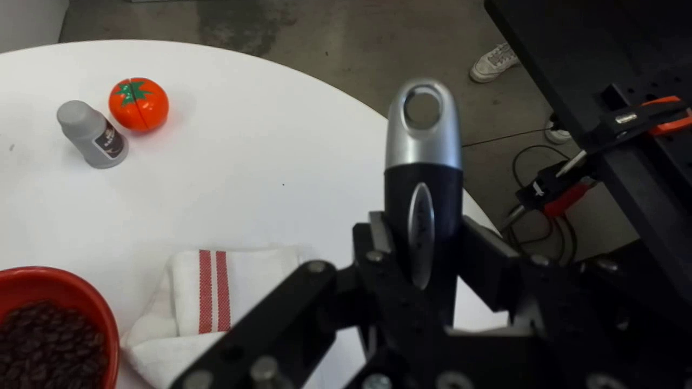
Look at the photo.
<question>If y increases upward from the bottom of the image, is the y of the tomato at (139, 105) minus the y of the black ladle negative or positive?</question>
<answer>positive</answer>
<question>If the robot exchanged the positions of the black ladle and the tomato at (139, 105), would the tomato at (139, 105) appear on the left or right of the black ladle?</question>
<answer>right</answer>
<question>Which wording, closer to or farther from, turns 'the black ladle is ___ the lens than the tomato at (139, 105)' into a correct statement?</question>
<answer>closer to</answer>
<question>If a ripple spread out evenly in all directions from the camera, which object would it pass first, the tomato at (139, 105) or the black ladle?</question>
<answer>the black ladle</answer>
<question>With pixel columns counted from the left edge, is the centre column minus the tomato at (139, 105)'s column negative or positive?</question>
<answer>positive</answer>
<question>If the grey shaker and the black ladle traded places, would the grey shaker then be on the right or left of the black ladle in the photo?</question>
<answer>right</answer>
